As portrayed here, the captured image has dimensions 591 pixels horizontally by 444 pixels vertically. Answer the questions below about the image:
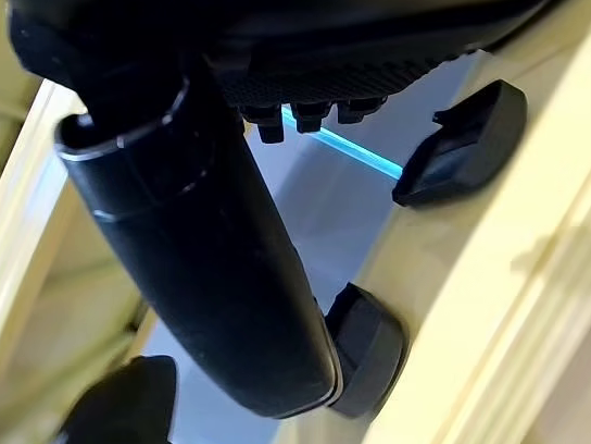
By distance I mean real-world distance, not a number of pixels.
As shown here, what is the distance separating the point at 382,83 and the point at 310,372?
0.219 feet

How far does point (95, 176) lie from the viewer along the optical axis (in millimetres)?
46

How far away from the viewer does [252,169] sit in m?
0.060

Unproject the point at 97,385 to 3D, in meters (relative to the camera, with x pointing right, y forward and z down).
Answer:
(-0.110, 0.176, 0.091)

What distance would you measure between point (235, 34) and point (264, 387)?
73mm

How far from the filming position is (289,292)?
68mm

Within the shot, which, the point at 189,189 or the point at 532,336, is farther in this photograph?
the point at 532,336

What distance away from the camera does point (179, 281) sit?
5.7 cm

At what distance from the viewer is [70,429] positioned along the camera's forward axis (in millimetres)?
152

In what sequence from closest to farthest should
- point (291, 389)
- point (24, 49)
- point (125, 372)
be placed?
1. point (24, 49)
2. point (291, 389)
3. point (125, 372)

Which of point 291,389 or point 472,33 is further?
point 291,389

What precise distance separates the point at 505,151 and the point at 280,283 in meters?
0.357

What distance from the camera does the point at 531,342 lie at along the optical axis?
0.205 metres

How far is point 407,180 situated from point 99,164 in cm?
58.6

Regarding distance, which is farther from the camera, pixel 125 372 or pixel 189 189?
pixel 125 372

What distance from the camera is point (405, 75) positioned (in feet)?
0.207

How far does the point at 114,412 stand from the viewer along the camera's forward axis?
162mm

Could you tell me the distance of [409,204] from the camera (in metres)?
0.579

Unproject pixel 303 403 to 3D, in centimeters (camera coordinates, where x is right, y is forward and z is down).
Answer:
(0.2, 8.4, 4.6)

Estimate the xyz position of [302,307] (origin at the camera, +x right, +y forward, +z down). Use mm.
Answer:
(1, 72, 19)

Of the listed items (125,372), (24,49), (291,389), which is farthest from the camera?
(125,372)
